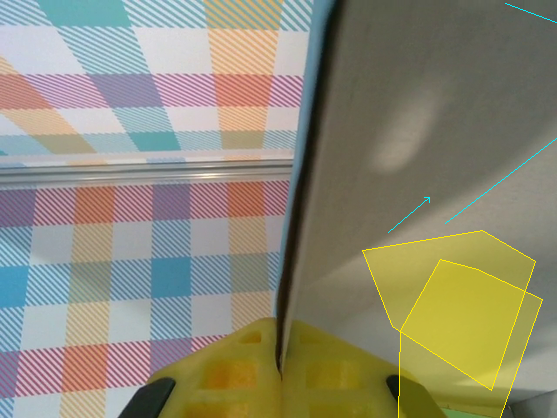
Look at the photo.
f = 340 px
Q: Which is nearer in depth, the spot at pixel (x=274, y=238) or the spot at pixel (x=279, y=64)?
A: The spot at pixel (x=279, y=64)
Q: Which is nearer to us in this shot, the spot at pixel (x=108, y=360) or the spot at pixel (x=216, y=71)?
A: The spot at pixel (x=216, y=71)
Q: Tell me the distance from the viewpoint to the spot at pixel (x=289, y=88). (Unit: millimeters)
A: 540 mm
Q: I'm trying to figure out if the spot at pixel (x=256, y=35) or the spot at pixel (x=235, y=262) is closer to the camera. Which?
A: The spot at pixel (x=256, y=35)
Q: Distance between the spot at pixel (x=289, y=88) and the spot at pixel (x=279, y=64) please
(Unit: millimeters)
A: 62 mm
